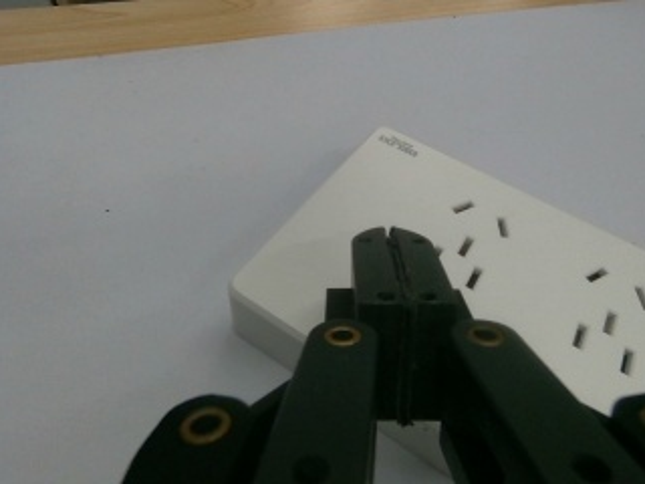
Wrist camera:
Question: In this image, is the power strip located at (x=539, y=293) over 6.1 cm away from the camera?
Answer: yes

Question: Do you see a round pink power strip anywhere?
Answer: no

Question: The point at (x=182, y=166) is how far from the camera? Measure in cm.
Answer: 17.5

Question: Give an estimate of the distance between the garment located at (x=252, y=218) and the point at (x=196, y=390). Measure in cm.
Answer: no garment visible

